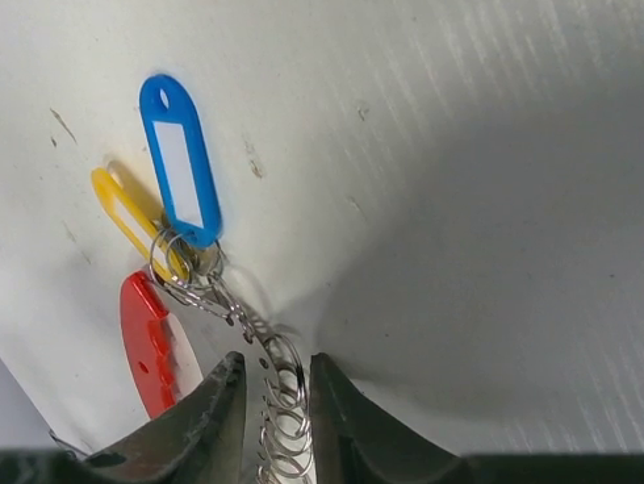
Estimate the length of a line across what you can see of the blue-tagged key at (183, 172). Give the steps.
Actual size: about 4.8 cm
Opposite edges: (159, 75), (202, 248)
Size in pixels = sqrt((202 - 159)^2 + (248 - 75)^2) = 178 px
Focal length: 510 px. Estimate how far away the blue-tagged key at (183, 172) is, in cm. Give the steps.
Depth = focal length * actual size / size in pixels = 510 * 4.8 / 178 = 13.8 cm
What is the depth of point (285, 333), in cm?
15.5
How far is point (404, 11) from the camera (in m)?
0.080
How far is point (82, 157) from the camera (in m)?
0.186
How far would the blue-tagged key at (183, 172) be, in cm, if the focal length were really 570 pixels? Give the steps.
Depth = focal length * actual size / size in pixels = 570 * 4.8 / 178 = 15.4 cm
